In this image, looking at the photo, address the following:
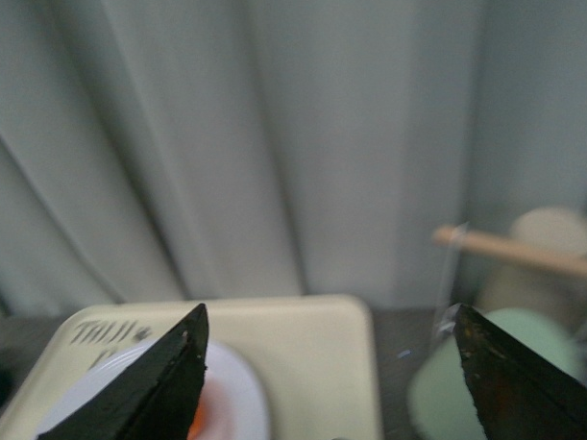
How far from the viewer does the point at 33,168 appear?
324 mm

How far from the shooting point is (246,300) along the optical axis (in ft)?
1.493

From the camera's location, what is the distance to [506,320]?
237 millimetres

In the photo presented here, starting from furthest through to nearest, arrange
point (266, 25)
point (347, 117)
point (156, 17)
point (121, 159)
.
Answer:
point (121, 159) → point (347, 117) → point (266, 25) → point (156, 17)

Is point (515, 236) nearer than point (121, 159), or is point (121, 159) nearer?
point (515, 236)

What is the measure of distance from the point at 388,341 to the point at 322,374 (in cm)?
8.0

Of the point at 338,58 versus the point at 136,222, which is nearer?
the point at 338,58

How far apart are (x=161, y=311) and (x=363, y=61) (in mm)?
386

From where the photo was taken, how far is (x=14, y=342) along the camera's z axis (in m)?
0.510

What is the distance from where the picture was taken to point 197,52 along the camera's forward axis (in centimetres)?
25.9

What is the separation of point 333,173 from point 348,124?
4.9 cm

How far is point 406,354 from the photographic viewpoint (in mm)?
394

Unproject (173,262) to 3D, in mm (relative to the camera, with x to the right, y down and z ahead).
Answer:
(-141, 50, 449)

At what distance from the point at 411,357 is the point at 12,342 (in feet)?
1.703

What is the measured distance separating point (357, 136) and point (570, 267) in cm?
17.2

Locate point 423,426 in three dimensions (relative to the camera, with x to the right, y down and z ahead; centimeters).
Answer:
(9.4, 15.0, 27.3)

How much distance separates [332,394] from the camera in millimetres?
374

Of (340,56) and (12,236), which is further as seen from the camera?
(12,236)

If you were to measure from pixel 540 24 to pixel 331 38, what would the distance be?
0.449ft

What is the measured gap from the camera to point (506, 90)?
0.934ft

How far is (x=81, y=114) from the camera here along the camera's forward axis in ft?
1.048

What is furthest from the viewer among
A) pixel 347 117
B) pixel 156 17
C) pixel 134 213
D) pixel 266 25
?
pixel 134 213

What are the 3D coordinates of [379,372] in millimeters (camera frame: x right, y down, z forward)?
(87, 156, 386)
